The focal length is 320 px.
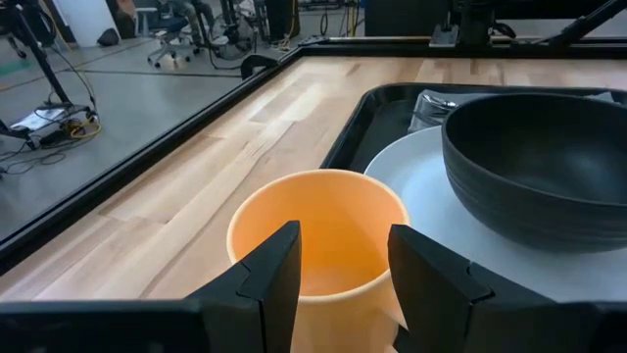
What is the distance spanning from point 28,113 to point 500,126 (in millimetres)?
3307

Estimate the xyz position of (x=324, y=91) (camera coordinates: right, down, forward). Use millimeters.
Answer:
(14, -149, 538)

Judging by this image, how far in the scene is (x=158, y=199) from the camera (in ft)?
1.11

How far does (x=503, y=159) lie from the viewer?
0.29m

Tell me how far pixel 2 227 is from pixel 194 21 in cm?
291.5

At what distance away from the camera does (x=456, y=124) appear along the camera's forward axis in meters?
0.26

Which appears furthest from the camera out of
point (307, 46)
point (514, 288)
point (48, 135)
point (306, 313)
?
point (48, 135)

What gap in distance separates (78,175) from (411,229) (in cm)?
244.9

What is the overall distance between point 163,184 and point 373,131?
10.13 inches

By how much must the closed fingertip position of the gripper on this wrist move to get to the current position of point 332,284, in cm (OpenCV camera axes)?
(0.1, 5.4, 11.0)

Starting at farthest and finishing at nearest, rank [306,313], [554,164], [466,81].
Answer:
[466,81]
[554,164]
[306,313]

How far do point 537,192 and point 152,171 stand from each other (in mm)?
381

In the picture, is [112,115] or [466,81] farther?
[112,115]

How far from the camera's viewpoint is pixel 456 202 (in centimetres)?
28.1

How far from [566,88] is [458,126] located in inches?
10.78

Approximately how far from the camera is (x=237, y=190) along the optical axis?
335 millimetres

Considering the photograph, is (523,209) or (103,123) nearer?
(523,209)

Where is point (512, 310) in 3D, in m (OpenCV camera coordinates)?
(0.030, 0.020, 0.048)

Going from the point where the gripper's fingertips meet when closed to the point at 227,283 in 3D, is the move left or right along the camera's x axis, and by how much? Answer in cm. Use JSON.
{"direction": "left", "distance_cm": 2.8}

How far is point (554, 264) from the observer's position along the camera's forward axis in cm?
22.6

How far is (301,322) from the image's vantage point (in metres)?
0.13

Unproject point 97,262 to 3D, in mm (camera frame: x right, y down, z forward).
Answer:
(-195, 74, 280)

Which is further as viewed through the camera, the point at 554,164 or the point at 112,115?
the point at 112,115

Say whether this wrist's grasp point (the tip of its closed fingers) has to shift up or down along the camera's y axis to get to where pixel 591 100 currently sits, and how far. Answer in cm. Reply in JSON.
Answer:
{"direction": "up", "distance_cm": 8.4}

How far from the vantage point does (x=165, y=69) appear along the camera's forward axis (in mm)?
3574

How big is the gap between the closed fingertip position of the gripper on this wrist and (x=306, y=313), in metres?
0.04

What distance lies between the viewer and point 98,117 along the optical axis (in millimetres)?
2646
